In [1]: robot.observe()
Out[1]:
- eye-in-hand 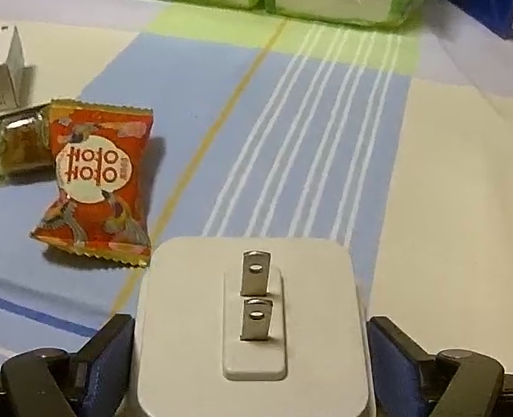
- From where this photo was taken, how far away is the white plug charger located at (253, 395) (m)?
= 0.115
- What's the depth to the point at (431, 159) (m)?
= 0.232
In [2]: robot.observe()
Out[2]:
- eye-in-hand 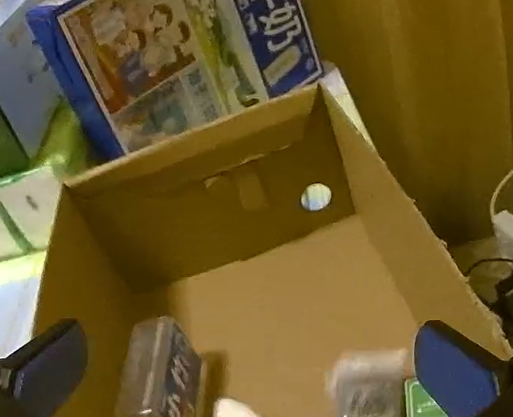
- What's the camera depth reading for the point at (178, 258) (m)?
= 0.476
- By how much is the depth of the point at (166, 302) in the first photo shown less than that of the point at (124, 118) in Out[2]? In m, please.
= 0.419
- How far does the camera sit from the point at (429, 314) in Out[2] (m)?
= 0.332
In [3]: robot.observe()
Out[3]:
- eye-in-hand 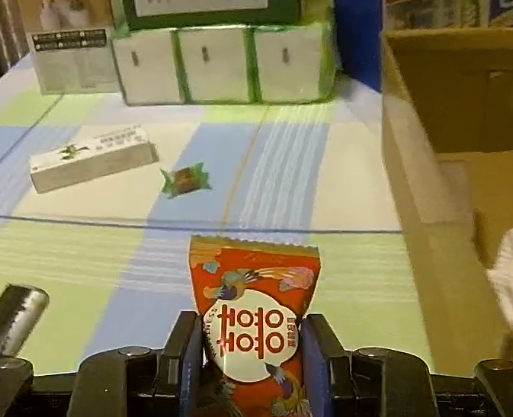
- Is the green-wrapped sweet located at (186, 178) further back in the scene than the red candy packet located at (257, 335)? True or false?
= true
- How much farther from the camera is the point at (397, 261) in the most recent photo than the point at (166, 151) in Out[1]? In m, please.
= 0.207
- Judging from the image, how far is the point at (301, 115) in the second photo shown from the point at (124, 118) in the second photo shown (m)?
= 0.209
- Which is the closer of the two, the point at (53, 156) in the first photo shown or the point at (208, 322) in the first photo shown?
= point at (208, 322) in the first photo shown
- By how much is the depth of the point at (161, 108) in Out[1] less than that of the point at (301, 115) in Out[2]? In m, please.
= 0.169
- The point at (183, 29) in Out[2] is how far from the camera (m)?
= 0.559
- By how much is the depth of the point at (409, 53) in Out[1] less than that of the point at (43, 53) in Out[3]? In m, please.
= 0.407
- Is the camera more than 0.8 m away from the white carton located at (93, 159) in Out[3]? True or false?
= false
